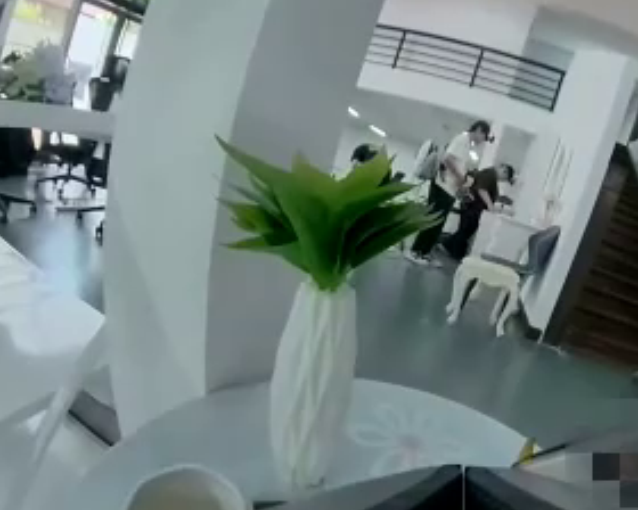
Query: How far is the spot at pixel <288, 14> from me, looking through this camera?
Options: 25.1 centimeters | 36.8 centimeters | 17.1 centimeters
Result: 36.8 centimeters
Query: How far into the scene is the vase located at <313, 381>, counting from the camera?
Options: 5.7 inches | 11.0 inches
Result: 11.0 inches
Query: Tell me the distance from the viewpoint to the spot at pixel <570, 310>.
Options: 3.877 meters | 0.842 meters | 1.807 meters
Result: 1.807 meters
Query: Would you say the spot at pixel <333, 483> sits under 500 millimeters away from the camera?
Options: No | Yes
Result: Yes
